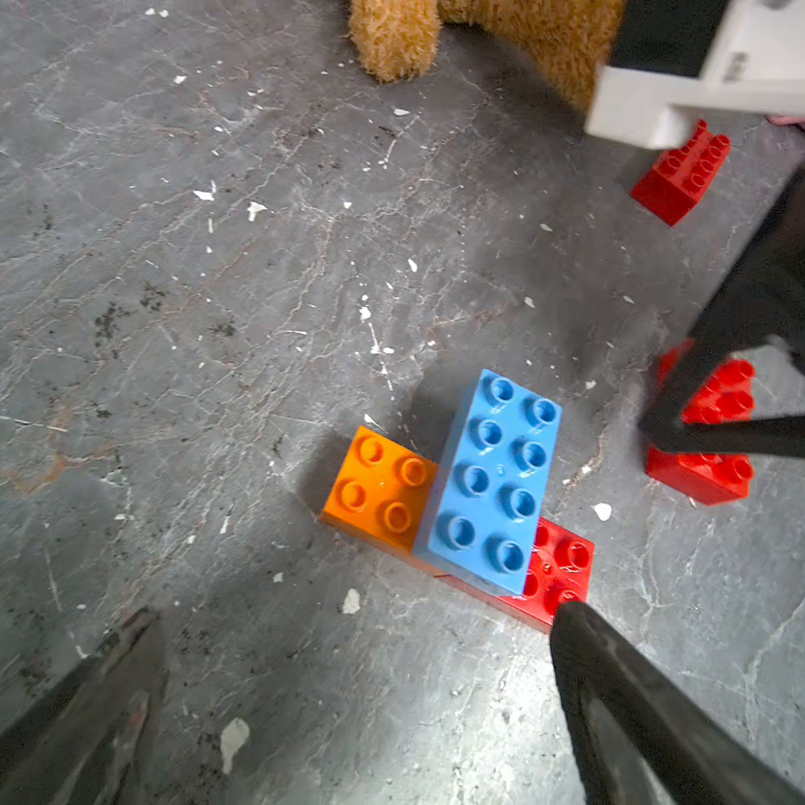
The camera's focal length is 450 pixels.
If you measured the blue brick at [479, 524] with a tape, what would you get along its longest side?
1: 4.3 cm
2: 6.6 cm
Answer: 2
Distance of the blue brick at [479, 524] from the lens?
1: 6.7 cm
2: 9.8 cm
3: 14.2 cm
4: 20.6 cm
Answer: 3
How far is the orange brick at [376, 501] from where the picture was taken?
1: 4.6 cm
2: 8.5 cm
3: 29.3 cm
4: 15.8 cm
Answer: 4
